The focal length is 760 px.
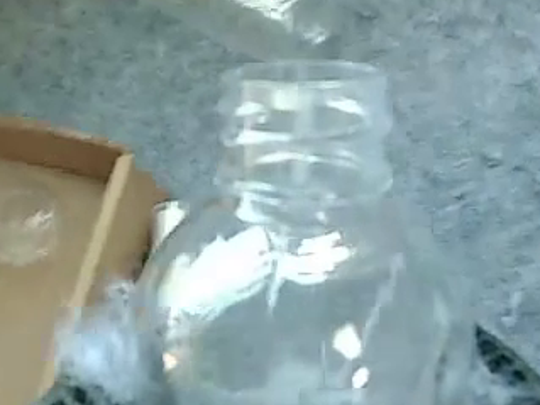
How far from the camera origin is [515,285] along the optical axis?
26.9 cm

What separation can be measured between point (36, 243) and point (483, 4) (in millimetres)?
204

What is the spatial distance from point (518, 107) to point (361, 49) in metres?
0.065

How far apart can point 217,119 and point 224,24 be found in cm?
4.5

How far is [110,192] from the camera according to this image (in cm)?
27.6

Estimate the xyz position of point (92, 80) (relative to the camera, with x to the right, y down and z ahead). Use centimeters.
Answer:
(-8.0, -5.5, 33.9)

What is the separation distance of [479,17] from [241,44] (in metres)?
0.096

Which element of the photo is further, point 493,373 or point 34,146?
point 34,146

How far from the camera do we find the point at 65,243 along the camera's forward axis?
1.030 feet

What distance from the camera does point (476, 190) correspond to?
0.283 metres

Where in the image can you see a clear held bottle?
[293, 243]

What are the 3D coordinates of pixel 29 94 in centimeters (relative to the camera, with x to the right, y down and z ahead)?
(-11.0, -5.0, 34.5)

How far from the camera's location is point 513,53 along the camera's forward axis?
11.70 inches

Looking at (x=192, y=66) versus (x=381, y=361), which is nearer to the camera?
(x=381, y=361)

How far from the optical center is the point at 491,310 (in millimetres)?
268

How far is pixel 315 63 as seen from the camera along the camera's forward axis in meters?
0.315

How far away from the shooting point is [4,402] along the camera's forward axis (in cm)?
29.7

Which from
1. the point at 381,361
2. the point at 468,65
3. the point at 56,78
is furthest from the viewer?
the point at 56,78
